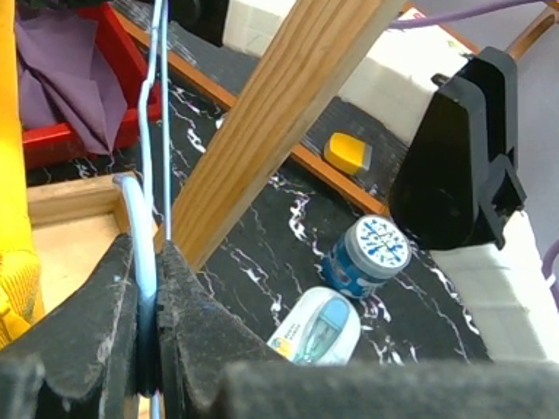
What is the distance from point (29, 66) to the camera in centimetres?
58.5

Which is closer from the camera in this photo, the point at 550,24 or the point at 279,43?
the point at 279,43

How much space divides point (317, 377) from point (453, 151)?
428mm

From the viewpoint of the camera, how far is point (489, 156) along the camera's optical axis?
19.54 inches

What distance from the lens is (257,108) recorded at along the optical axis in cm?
37.7

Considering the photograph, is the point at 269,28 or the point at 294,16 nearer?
the point at 294,16

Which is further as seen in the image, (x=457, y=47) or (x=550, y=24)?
(x=550, y=24)

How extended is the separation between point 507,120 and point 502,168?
35mm

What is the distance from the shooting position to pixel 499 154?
1.627 ft

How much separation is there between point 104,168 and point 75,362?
57.8 centimetres

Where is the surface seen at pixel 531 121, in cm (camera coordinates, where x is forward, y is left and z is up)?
(80.1, -29.0, 10.5)

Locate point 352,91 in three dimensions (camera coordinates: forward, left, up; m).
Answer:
(0.487, -0.053, 0.089)

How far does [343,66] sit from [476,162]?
15.9cm

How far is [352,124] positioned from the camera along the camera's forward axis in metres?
0.853

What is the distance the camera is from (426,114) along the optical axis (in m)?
0.445

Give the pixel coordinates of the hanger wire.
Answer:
[145,231]

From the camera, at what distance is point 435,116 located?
440mm

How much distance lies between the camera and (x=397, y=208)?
0.498m
